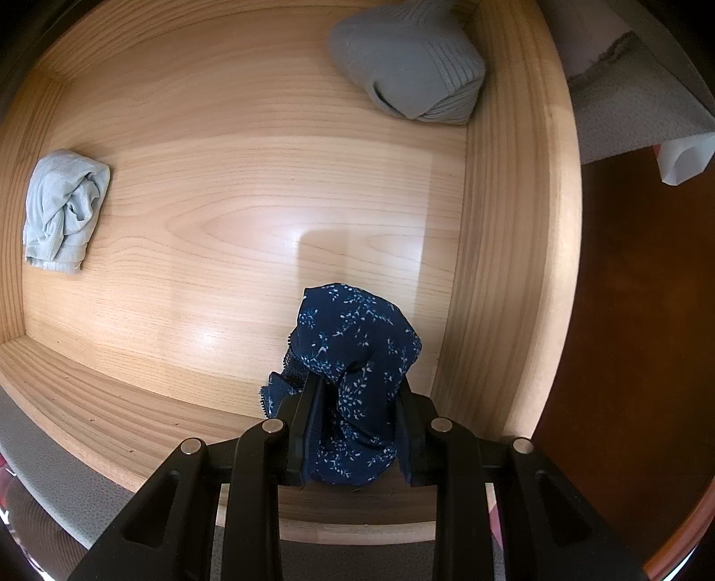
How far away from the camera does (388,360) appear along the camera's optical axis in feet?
0.322

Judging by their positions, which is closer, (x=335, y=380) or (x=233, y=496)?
(x=233, y=496)

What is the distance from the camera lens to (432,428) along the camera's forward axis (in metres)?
0.081

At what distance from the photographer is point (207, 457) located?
2.70 inches

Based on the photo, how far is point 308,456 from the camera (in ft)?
0.239

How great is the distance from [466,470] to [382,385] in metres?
0.045

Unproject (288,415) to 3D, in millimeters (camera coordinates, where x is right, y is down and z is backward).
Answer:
(-23, 41, -90)

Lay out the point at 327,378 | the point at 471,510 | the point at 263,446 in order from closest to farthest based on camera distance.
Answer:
the point at 471,510
the point at 263,446
the point at 327,378

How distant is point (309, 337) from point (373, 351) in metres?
0.023

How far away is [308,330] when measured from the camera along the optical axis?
10.0 centimetres

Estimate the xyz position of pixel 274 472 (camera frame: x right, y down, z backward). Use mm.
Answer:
(-24, 52, -69)

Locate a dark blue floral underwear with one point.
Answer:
(358, 371)

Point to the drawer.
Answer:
(505,268)

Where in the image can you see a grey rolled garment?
(411,67)

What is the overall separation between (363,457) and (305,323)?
59mm

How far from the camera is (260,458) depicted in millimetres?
67

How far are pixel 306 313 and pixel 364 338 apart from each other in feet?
0.080

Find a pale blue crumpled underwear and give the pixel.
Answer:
(63, 210)

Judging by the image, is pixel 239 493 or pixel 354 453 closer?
pixel 239 493

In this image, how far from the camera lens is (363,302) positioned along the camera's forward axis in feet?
0.336

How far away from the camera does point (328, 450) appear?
9.9 cm
